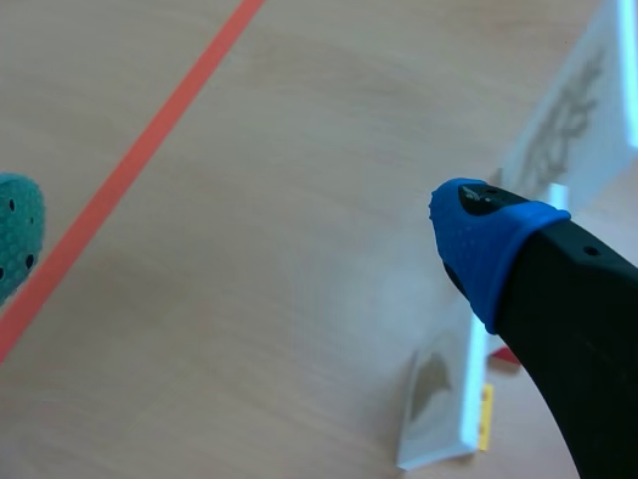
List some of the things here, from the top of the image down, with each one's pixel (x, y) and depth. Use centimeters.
1. white rectangular board: [446, 377], 19.5 cm
2. yellow plastic piece: [487, 392], 26.2 cm

